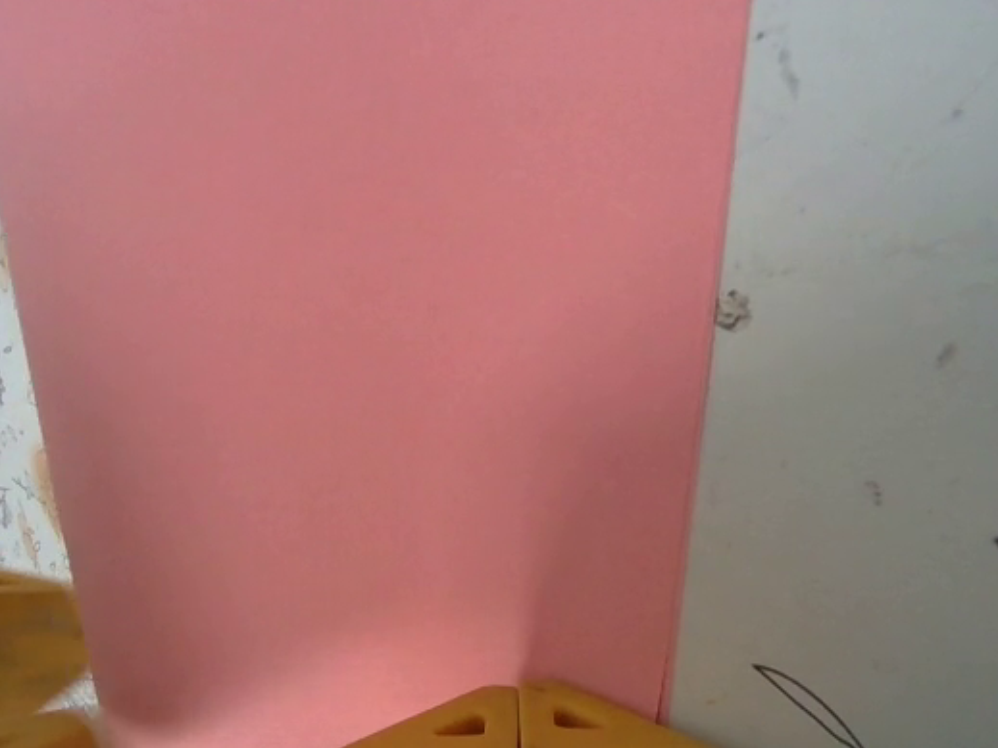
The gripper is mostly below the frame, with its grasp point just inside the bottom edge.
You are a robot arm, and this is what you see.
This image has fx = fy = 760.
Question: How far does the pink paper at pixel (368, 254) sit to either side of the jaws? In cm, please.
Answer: left by 2 centimetres

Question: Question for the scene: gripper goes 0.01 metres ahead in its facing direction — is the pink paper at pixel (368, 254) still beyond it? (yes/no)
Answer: yes

